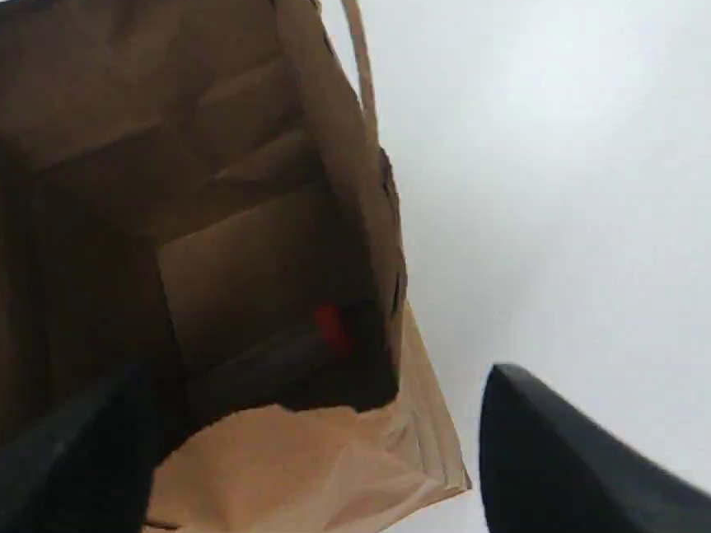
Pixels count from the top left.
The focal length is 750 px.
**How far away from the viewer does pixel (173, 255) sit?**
47.6 centimetres.

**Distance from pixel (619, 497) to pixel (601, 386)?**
36.1 centimetres.

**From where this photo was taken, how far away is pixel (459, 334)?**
44.3 centimetres.

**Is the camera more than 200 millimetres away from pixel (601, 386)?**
Yes.

